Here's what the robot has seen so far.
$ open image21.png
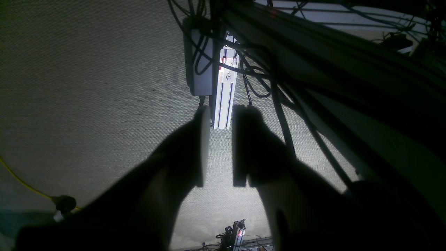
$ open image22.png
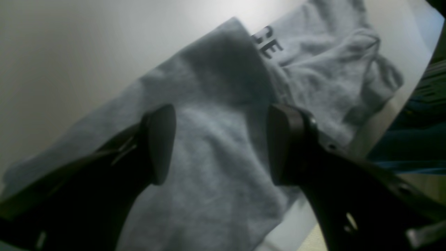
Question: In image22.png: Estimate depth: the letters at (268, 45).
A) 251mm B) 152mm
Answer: A) 251mm

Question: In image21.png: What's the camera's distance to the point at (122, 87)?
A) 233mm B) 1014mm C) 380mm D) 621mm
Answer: D) 621mm

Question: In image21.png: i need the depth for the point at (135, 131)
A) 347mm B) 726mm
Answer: B) 726mm

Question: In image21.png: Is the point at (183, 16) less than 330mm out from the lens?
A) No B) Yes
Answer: A) No

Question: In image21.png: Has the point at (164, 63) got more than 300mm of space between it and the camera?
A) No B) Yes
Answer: B) Yes

